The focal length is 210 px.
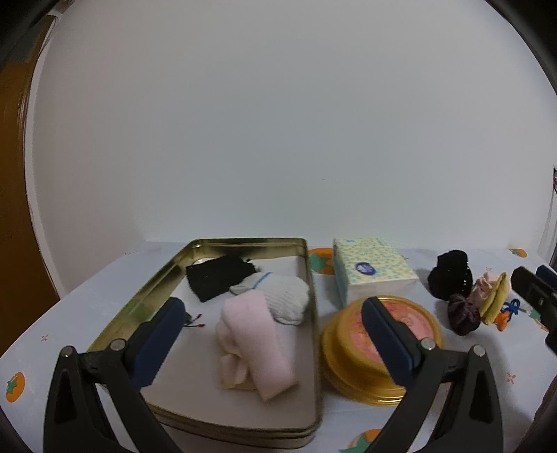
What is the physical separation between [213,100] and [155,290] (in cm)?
33.9

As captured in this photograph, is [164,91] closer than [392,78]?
No

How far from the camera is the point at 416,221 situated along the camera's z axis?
35.7 centimetres

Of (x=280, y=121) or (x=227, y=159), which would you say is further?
(x=227, y=159)

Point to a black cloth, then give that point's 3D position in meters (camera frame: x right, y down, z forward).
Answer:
(217,277), at (-0.073, 0.053, 0.277)

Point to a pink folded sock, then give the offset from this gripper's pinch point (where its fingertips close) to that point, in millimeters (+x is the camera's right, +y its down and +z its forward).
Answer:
(250, 345), offset (-17, 55, 32)

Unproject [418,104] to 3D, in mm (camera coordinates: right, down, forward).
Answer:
(271, -245, 265)

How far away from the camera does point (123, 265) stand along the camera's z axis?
1.192 feet

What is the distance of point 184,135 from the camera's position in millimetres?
367

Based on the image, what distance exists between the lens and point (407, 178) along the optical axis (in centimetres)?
32.9

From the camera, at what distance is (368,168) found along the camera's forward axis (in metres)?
0.339

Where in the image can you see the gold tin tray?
(315, 348)

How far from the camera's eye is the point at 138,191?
43.3cm

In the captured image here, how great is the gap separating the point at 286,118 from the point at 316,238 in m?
0.230

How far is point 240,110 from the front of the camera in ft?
1.097

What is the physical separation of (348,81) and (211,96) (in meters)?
0.253

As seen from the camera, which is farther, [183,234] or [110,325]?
[183,234]

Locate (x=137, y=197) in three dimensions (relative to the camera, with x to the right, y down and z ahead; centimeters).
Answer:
(-32.8, -9.9, 44.0)

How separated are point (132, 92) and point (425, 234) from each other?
732mm

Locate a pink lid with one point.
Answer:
(364, 341)

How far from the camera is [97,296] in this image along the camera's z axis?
0.259 metres
